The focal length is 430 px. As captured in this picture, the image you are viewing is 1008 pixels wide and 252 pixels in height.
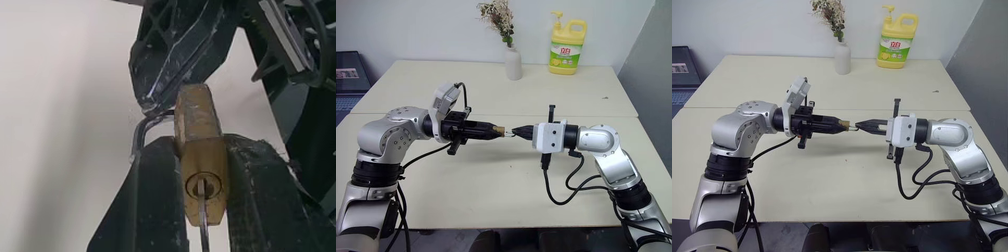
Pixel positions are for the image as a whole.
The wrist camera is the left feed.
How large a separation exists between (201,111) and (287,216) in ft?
0.129

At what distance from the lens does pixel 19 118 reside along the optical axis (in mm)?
348

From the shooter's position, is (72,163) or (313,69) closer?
(313,69)

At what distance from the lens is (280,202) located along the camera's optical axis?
69mm

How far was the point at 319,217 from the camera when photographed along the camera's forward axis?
0.068 metres

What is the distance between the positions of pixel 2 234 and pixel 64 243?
39mm

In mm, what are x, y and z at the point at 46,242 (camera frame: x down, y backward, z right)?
(74, -271, -76)

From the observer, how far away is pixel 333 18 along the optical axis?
0.286 metres

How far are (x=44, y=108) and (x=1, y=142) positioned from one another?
54 millimetres

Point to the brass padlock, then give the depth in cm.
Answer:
(201, 158), 9.1 cm

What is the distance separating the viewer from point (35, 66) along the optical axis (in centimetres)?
40.7

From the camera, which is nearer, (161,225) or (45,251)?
(161,225)

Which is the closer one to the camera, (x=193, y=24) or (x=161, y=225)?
(x=161, y=225)

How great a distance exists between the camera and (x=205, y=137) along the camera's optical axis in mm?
89

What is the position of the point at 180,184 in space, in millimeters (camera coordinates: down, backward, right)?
(10, -77, 2)

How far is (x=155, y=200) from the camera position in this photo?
0.072m

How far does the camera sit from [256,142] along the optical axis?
0.094 m

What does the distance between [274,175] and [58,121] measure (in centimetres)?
30.2

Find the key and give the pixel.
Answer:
(206, 242)
